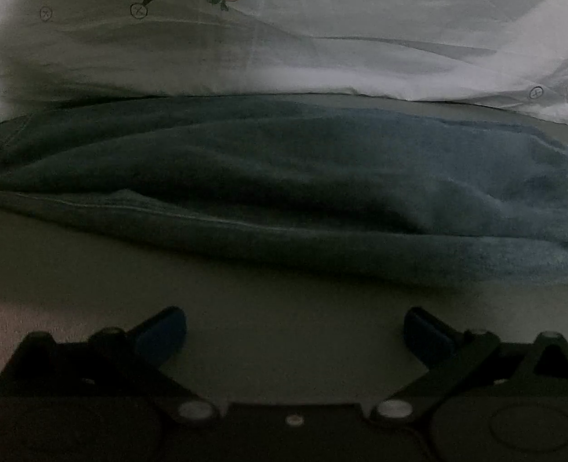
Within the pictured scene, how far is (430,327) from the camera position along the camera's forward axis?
100mm

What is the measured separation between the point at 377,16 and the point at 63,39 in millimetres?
446

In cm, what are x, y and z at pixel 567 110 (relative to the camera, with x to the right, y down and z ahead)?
(42.0, -17.9, 34.5)

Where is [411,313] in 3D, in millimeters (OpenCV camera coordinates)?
(48, 31, 119)

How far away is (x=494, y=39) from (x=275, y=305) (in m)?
0.42

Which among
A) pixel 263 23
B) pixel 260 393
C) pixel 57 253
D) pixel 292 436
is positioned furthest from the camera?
pixel 263 23

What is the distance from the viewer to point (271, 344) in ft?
0.42

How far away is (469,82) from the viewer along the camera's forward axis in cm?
36.4

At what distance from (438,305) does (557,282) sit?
8.2 centimetres

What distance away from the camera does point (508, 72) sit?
34.2 centimetres

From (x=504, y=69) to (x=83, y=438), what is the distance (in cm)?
50.8

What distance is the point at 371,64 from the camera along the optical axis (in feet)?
1.24

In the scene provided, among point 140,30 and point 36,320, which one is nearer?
point 36,320

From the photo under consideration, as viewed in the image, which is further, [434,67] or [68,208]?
[434,67]

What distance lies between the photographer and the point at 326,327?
133mm

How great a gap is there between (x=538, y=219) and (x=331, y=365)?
16.7 centimetres

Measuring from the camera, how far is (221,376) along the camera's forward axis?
0.376 ft

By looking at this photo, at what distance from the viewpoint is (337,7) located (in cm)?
33.3

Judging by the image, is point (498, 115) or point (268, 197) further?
point (498, 115)

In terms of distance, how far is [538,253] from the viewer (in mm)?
150

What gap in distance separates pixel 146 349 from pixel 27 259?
0.454 feet

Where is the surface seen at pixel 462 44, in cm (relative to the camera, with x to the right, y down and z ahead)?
(22.3, -23.4, 33.4)

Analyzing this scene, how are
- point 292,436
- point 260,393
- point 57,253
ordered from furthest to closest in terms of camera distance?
point 57,253
point 260,393
point 292,436
